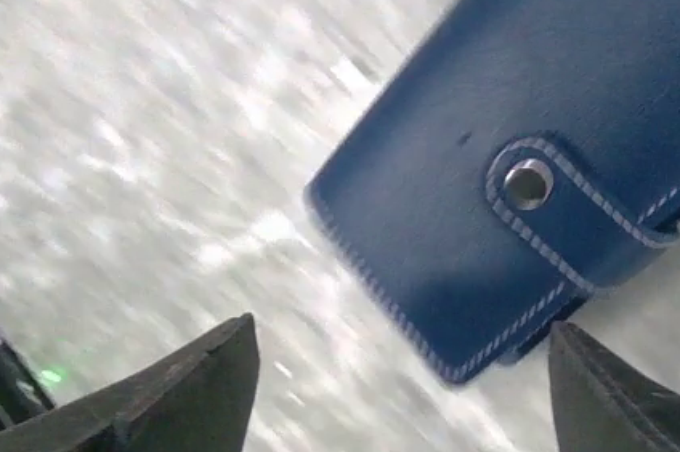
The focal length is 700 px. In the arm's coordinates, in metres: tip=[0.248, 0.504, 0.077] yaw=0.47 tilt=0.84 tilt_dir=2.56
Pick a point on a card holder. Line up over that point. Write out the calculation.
Card holder: at (595, 90)
Where the gripper would land: (444, 314)
Offset right in the image ≈ 0.035 m
Offset up in the image ≈ 0.052 m
Image right, in the arm's axes = (cos(yaw), sin(yaw)) = (cos(0.47), sin(0.47)) = (0.892, 0.453)
Image up, in the arm's axes = (-sin(yaw), cos(yaw)) = (-0.453, 0.892)
Move = offset right × image right + offset up × image up = 0.035 × (0.892, 0.453) + 0.052 × (-0.453, 0.892) = (0.008, 0.062) m
New position = tip + move = (0.248, 0.504) + (0.008, 0.062) = (0.256, 0.566) m
Length of the move = √(0.008² + 0.062²) = 0.063 m
Lined up to begin with (within 0.02 m)? 0.063 ≥ 0.02, so no
